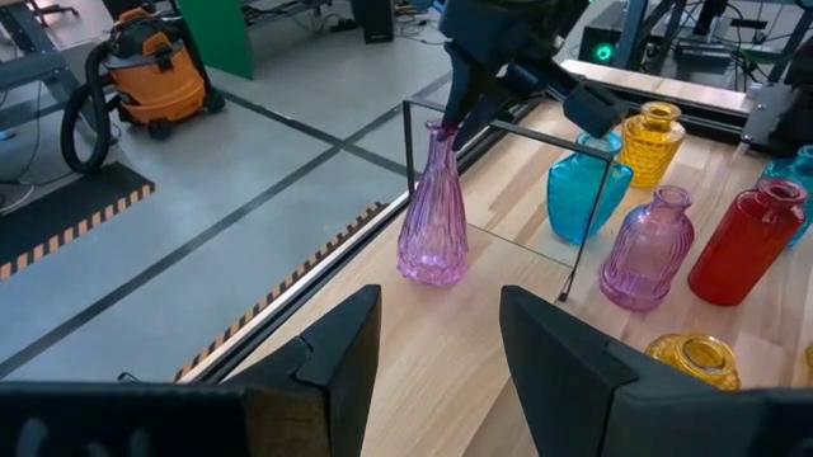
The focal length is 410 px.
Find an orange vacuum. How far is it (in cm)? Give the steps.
Position in the image: (147, 56)
Endpoints: (63, 116), (196, 49)
Size in pixels = √((196 - 63)² + (116 - 49)²) = 149 px
Real size ≈ 83.3 cm
Distance from the camera = focal length · real size / size in pixels = 410 · 83.3 / 149 = 229.2 cm
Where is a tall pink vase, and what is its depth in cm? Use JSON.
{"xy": [433, 243], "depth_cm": 38.6}
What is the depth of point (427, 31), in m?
3.532
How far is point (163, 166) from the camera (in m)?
2.266
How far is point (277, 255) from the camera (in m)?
1.709
